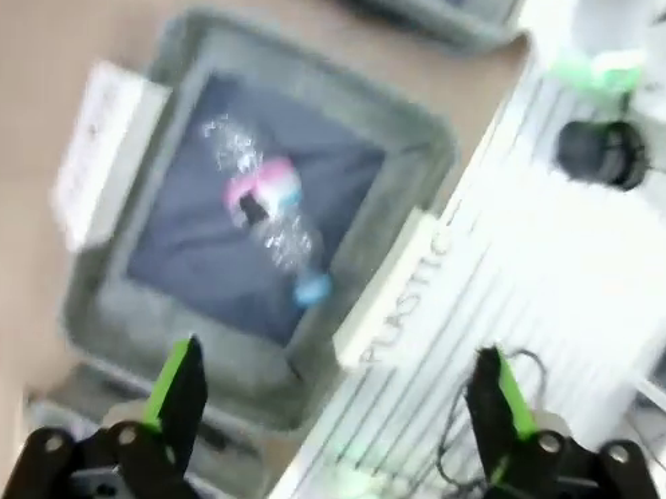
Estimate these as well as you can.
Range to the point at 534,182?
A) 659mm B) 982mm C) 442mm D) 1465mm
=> C)
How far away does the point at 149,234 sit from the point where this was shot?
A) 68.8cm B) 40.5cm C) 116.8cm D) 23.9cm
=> B)
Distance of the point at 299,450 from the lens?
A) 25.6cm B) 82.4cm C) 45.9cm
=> C)
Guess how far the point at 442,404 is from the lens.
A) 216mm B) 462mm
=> B)
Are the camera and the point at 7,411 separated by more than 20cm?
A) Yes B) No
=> A)
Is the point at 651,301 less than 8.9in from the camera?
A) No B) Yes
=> A)
